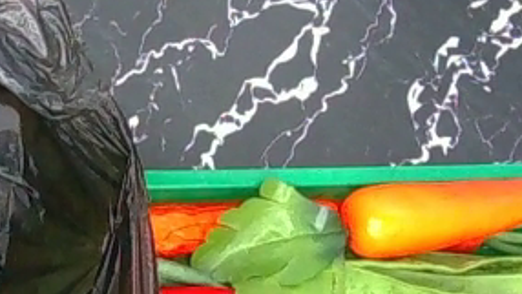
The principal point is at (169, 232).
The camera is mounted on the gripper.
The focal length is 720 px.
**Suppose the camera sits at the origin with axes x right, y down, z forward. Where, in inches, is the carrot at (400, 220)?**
(5.4, -0.3, 16.9)

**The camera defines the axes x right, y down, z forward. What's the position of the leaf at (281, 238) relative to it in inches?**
(2.7, 0.1, 17.0)

